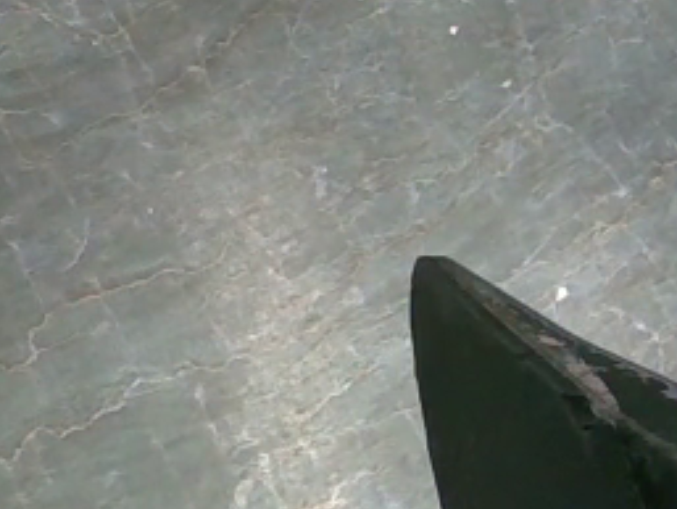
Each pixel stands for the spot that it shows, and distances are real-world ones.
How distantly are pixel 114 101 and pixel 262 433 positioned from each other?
0.12 metres

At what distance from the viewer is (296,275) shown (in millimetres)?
334

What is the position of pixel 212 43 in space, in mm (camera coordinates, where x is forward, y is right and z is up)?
(315, -39, 66)

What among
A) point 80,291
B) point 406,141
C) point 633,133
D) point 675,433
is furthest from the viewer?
point 633,133

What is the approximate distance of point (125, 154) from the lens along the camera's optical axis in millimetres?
309

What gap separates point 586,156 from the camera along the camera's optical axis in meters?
0.37

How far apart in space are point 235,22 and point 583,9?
0.12 metres

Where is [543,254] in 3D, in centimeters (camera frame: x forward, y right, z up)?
(36.4, 6.7, 0.1)

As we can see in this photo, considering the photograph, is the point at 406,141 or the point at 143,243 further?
the point at 406,141

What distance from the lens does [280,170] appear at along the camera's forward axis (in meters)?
0.33

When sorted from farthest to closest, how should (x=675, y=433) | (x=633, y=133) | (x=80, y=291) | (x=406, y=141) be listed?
1. (x=633, y=133)
2. (x=406, y=141)
3. (x=80, y=291)
4. (x=675, y=433)

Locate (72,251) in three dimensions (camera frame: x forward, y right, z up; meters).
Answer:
(0.307, -0.081, 0.001)

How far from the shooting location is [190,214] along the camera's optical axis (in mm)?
319

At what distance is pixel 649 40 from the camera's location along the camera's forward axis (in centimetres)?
37.0

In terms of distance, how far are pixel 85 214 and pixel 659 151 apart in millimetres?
200

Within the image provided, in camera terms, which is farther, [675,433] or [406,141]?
[406,141]

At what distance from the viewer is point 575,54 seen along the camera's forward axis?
360mm

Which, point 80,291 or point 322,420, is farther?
point 322,420

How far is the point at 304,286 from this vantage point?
1.098 feet

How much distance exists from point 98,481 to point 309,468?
2.69 inches

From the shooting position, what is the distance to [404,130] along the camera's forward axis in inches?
13.43

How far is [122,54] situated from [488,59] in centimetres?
12.3

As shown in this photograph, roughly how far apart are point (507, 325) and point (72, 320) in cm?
21.5
